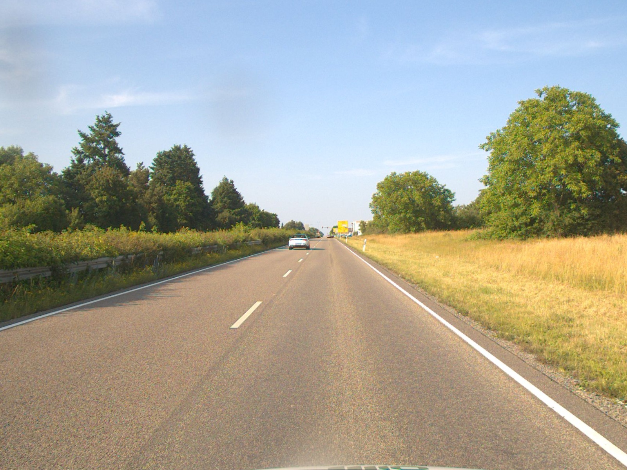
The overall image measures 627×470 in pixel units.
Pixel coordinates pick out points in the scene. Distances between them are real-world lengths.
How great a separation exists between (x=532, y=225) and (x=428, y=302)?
123 feet

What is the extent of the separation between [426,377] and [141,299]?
9452 mm

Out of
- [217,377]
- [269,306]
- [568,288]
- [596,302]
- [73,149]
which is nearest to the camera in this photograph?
[217,377]

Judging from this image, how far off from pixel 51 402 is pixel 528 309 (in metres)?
9.41

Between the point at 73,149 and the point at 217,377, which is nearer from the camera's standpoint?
the point at 217,377

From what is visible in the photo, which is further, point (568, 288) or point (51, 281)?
point (568, 288)

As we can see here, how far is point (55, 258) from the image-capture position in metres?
14.4

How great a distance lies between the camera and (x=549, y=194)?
4898 centimetres

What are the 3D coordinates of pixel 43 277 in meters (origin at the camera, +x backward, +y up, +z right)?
(-14.31, -0.90, -5.97)

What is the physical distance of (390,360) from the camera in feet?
25.2

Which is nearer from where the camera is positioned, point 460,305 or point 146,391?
point 146,391

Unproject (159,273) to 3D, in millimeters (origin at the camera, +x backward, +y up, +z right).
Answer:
(-21872, -1261, -5230)

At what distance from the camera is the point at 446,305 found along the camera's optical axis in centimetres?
1418

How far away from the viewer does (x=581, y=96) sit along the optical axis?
156ft

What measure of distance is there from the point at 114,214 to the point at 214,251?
142ft

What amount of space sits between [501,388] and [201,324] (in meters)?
5.84

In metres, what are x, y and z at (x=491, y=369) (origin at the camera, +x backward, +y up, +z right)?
(-7.21, -1.48, 2.05)

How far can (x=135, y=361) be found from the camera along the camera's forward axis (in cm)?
768

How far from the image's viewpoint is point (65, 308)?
13057 mm

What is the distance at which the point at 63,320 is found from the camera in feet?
36.9

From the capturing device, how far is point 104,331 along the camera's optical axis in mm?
9949

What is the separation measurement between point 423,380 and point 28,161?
7413cm

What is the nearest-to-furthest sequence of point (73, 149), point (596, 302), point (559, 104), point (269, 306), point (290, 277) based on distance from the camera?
point (269, 306)
point (596, 302)
point (290, 277)
point (559, 104)
point (73, 149)
